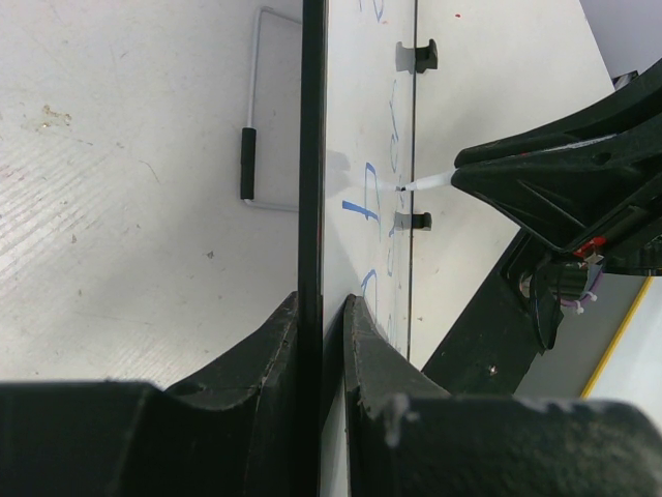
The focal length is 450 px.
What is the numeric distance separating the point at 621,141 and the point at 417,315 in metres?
0.251

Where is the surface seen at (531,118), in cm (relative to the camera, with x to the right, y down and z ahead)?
(23.6, -15.3, 52.1)

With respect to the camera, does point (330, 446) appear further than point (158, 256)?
No

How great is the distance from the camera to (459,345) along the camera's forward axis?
0.458 m

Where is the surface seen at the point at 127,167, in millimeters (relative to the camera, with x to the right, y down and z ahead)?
(-133, -53, 296)

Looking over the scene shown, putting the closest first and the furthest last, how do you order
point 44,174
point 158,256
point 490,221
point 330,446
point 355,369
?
point 355,369
point 330,446
point 44,174
point 158,256
point 490,221

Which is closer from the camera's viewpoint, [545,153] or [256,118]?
[545,153]

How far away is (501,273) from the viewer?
0.492 m

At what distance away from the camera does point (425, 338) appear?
0.435 m

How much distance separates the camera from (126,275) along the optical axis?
29.5cm

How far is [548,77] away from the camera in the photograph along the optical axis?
0.540 metres

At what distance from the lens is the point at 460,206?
0.461m

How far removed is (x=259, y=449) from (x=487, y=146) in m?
0.242

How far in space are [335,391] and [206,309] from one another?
22.0cm

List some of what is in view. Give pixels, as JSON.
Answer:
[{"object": "folding wire stand", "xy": [248, 164]}]

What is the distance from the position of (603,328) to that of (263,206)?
529 mm

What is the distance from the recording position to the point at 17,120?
264mm

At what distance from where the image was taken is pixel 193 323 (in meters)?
0.318
